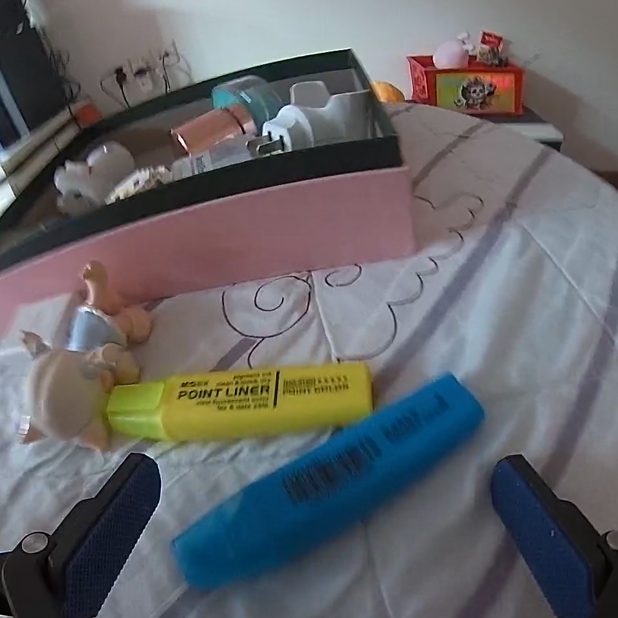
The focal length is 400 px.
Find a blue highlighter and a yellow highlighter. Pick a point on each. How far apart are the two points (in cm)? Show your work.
Blue highlighter: pixel (296, 508), depth ≈ 10.4 cm
Yellow highlighter: pixel (303, 398), depth ≈ 12.9 cm
Gap in the image plane ≈ 2.8 cm
Depth gap = 12.9 − 10.4 = 2.5 cm
Straight-line distance = √(gap in the image plane² + depth gap²) = √(2.8² + 2.5²) = 3.8 cm
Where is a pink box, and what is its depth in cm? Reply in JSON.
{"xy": [356, 217], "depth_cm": 16.2}
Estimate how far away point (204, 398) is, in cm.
13.5
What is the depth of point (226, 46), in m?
0.98
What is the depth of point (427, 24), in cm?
93.2
